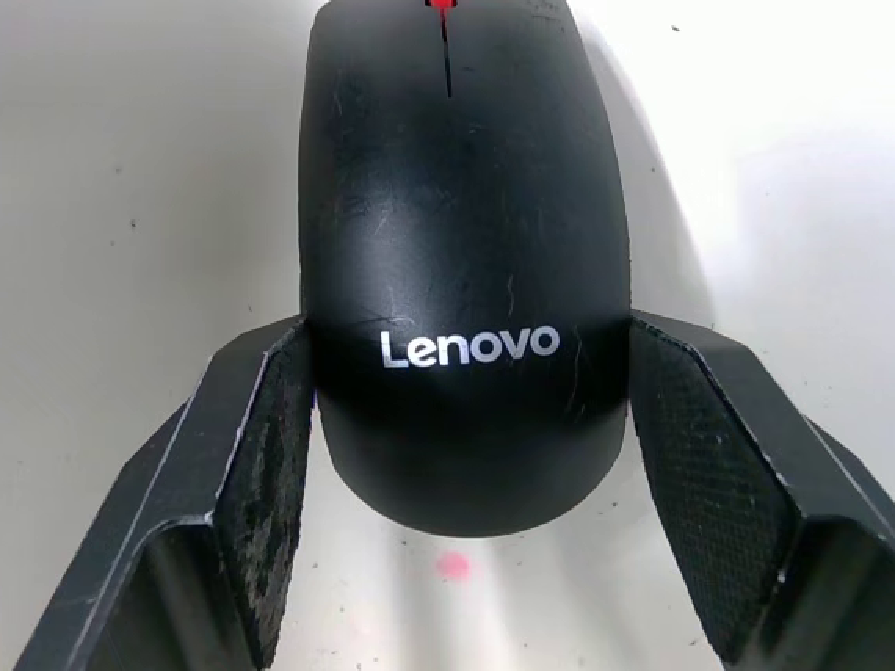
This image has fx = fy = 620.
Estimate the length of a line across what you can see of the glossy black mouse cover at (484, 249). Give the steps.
Actual size ≈ 5.3 cm
Edges: (301, 256), (627, 244)
Size in pixels = √((627 - 301)² + (256 - 244)²) = 326 px
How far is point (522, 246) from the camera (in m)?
0.089
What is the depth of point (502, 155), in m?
0.094
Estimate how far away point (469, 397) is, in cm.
8.4
